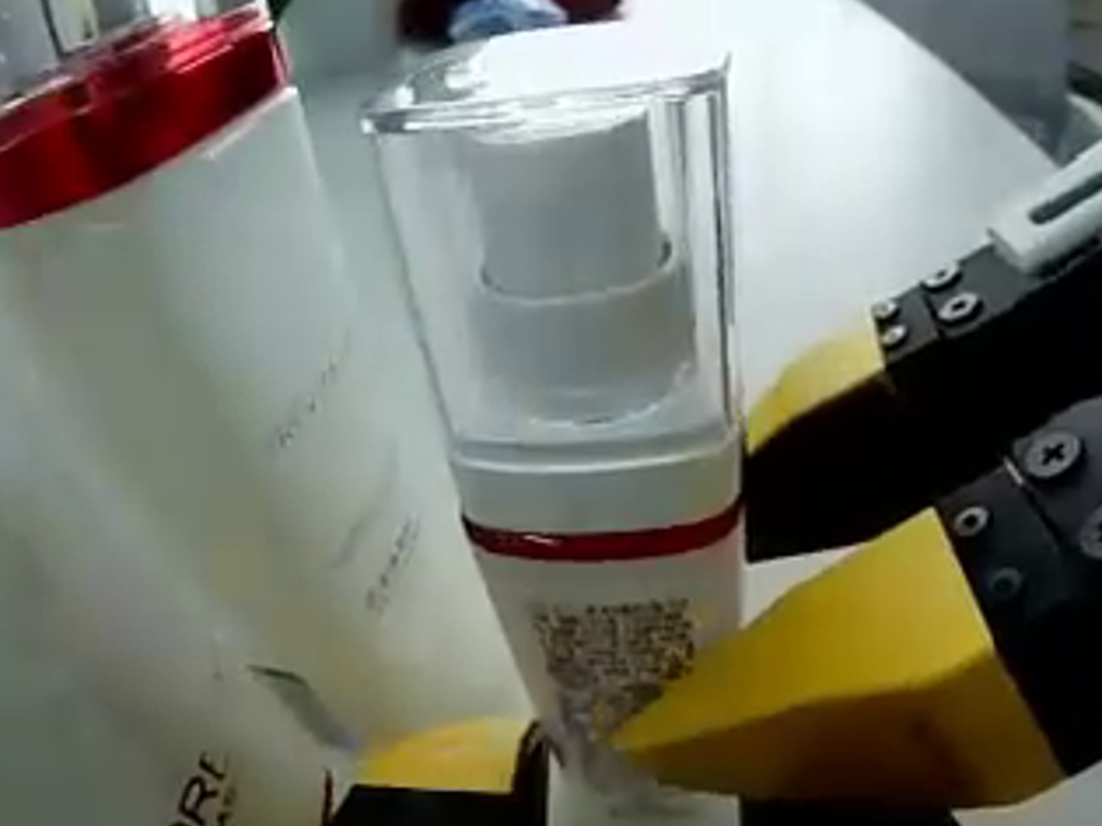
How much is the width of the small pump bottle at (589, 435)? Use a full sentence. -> The true width of the small pump bottle at (589, 435) is 28 millimeters.
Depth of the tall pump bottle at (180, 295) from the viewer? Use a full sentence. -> The distance from the camera to the tall pump bottle at (180, 295) is 62 millimeters.
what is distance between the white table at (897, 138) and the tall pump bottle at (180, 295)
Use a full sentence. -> The actual distance between the white table and the tall pump bottle at (180, 295) is close to 403 millimeters.
